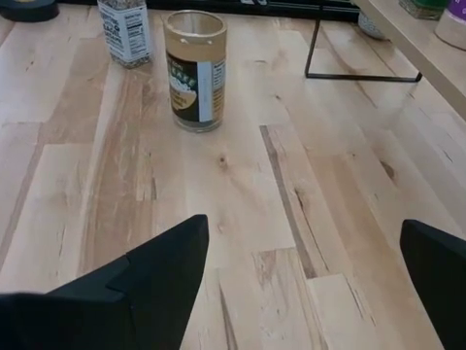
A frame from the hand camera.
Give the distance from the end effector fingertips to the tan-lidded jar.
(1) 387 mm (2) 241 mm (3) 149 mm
(2) 241 mm
